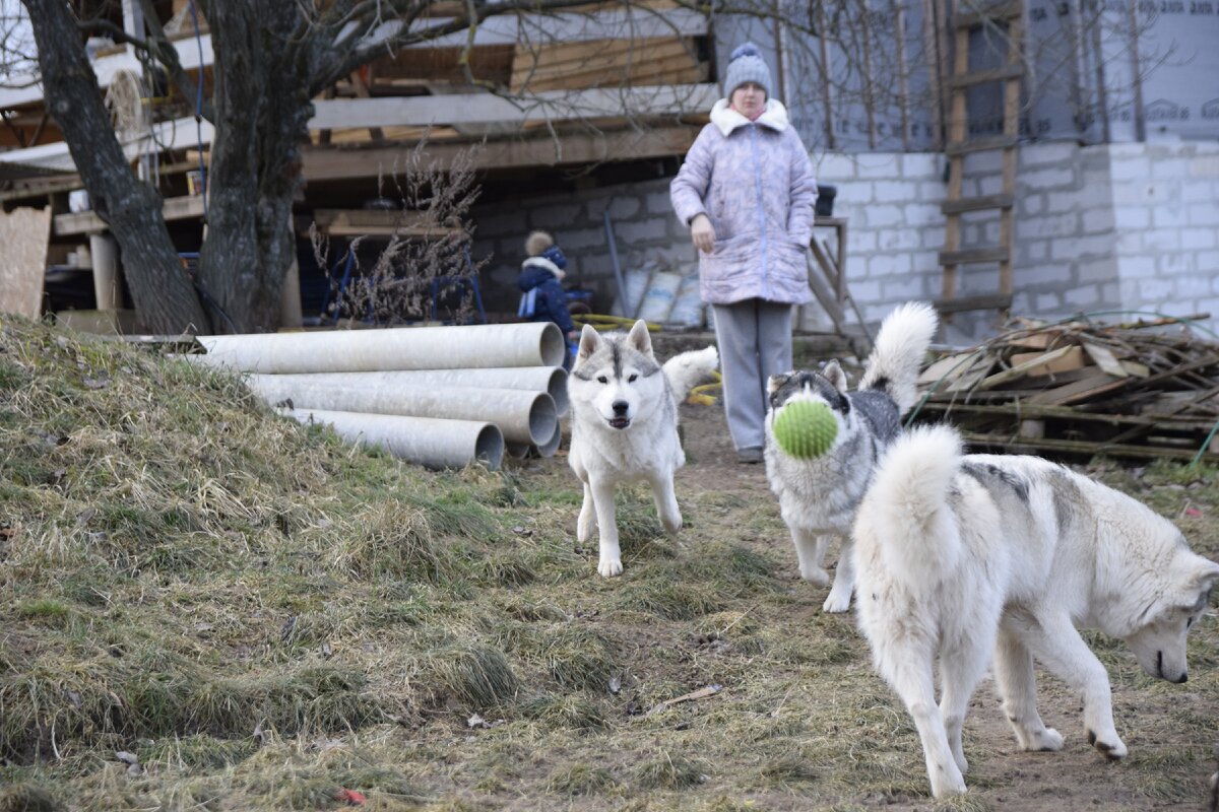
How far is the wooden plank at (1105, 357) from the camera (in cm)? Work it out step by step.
Endpoints: (1088, 342), (1120, 377)
True span ~ 33.6 cm
Span in pixels = sqrt((1120 - 1088)**2 + (377 - 342)**2) = 47 px
Focal length ~ 2480 px
Distance = focal length * true span / span in pixels = 2480 * 33.6 / 47 = 1772.9 cm
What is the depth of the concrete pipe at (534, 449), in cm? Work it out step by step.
Endpoints: (506, 452), (561, 436)
True span ~ 38.1 cm
Span in pixels = sqrt((561 - 506)**2 + (452 - 436)**2) = 57 px
Distance = focal length * true span / span in pixels = 2480 * 38.1 / 57 = 1657.7 cm
